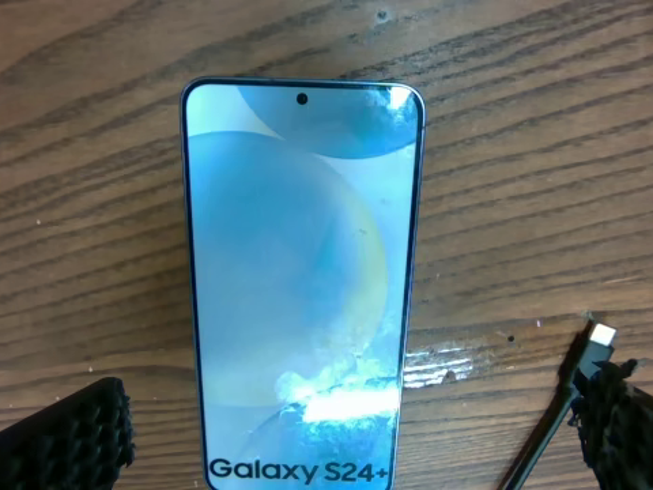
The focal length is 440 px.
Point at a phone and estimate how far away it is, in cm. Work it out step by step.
Position in the image: (304, 147)
Edges: (192, 283), (410, 283)
Size in pixels = 410 - 192 = 218 px
Physical size ≈ 7.4 cm
Distance = focal length · physical size / size in pixels = 440 · 7.4 / 218 = 14.9 cm
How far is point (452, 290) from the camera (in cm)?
16.1
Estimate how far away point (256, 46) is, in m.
0.137
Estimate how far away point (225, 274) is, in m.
0.149
